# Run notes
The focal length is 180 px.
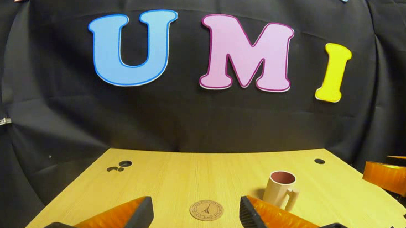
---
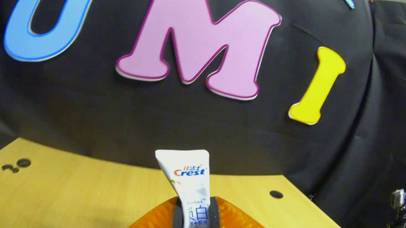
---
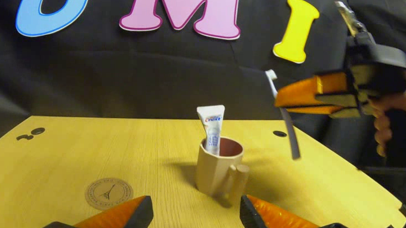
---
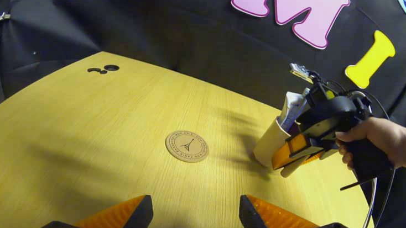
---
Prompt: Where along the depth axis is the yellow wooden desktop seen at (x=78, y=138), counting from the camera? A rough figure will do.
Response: 10 inches

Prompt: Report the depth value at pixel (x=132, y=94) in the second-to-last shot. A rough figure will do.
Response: 20 inches

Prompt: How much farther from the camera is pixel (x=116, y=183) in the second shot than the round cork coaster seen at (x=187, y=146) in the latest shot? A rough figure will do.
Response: 2 inches

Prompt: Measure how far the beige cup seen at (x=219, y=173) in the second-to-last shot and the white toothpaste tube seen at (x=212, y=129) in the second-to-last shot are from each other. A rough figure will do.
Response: 3 inches

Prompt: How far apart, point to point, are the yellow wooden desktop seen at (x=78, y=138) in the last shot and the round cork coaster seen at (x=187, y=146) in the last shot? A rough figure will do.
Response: 8 inches

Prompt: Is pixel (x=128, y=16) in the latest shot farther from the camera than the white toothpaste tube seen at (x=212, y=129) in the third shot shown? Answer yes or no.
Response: Yes

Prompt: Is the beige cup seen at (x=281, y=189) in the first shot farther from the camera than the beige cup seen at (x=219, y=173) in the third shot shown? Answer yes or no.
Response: Yes

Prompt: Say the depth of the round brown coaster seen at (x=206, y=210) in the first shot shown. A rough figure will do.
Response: 15 inches

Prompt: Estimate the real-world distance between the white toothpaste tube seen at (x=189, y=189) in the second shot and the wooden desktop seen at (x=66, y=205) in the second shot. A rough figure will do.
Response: 14 inches

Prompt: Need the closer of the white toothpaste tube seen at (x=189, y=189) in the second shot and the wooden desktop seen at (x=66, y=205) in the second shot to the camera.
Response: The white toothpaste tube

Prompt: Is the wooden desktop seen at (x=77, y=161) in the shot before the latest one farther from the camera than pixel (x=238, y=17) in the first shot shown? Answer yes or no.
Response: No

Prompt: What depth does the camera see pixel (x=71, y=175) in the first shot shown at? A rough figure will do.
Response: 22 inches

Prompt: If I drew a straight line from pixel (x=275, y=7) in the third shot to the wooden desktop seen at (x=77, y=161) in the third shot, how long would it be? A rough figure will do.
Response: 30 inches

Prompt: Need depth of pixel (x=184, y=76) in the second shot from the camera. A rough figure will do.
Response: 16 inches

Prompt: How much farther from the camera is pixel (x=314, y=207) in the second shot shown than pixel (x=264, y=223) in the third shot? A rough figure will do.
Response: 14 inches

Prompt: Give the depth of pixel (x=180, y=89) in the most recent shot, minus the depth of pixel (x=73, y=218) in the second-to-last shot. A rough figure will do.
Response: 14 inches

